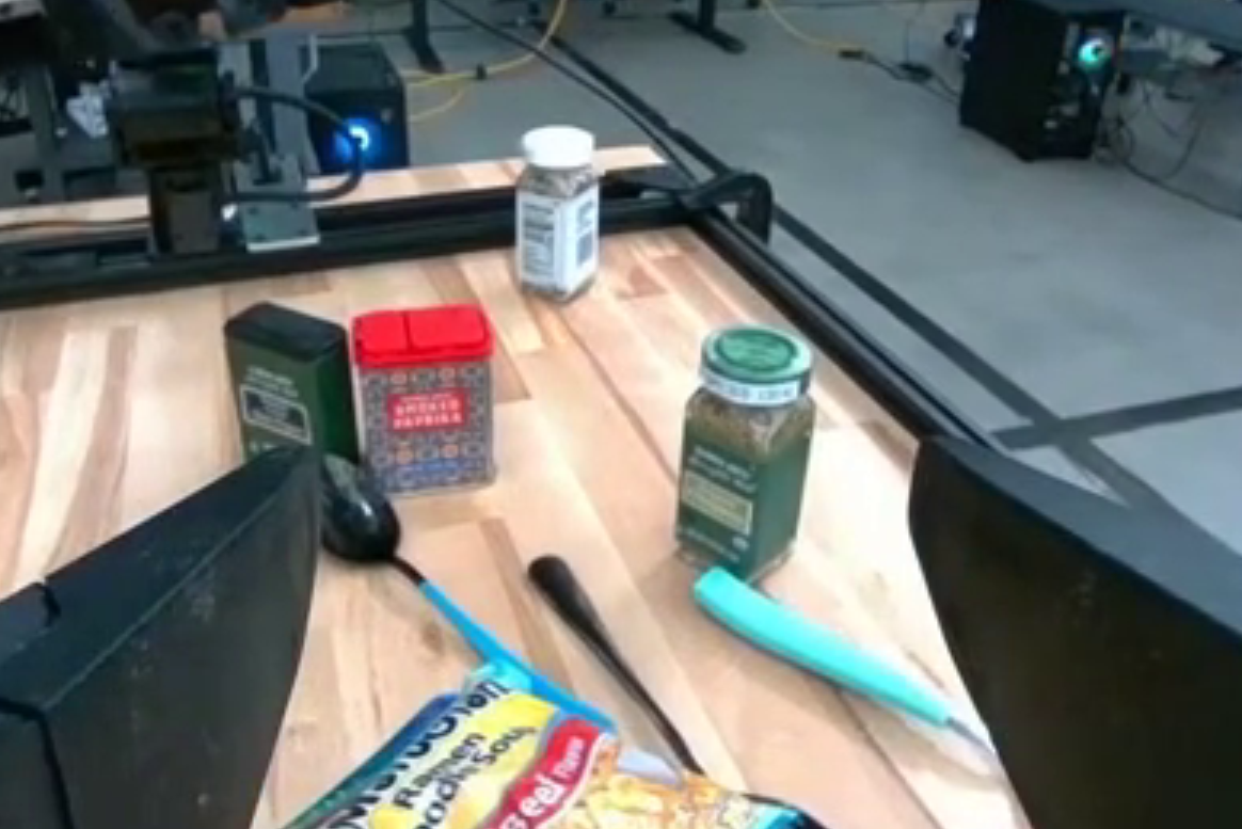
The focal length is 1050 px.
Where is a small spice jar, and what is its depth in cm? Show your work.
Position in the image: (424, 347)
Opposite edges: (419, 308), (434, 487)
Size in the image = √((434 − 419)² + (487 − 308)²) = 180 px
Actual size ≈ 8.9 cm
Depth = focal length × actual size / size in the image = 1050 × 8.9 / 180 = 51.9 cm
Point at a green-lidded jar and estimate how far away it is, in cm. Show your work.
Position in the image: (750, 420)
Opposite edges: (727, 567), (764, 327)
Size in the image = √((764 − 727)² + (567 − 327)²) = 243 px
Actual size ≈ 10.6 cm
Depth = focal length × actual size / size in the image = 1050 × 10.6 / 243 = 45.8 cm
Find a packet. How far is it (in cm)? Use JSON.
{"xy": [500, 808], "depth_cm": 30.1}
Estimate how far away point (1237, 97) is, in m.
3.142
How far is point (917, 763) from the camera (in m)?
0.378
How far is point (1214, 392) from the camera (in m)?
2.207
